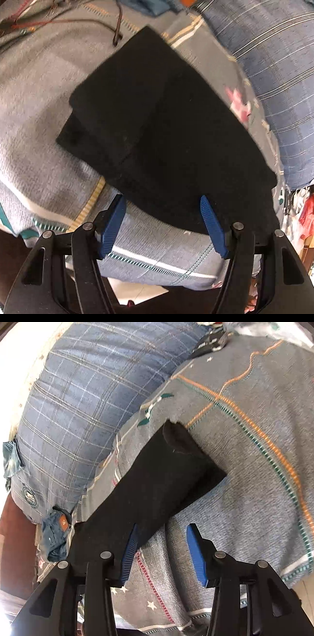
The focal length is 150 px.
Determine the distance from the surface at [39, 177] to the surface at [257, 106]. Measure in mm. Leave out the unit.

418

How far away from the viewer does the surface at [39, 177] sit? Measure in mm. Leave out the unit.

83

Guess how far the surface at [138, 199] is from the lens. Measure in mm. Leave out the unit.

121

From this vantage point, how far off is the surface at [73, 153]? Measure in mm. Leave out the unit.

96

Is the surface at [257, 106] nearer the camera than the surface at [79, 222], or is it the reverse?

surface at [79, 222]

